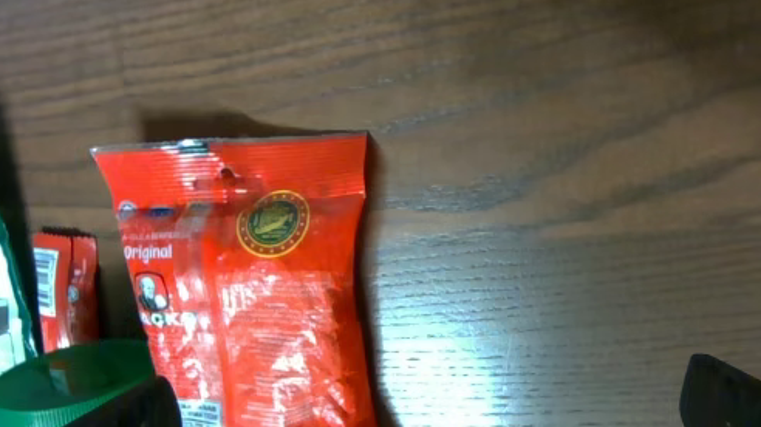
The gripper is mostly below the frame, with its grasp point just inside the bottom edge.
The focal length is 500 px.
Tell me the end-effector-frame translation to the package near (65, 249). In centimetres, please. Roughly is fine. left 17 / down 4 / forward 14
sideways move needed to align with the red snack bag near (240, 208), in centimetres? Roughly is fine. left 7
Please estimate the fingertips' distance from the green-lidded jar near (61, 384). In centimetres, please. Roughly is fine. 19
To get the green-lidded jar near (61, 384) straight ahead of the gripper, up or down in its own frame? down
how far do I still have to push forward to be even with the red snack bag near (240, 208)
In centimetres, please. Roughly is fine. 11
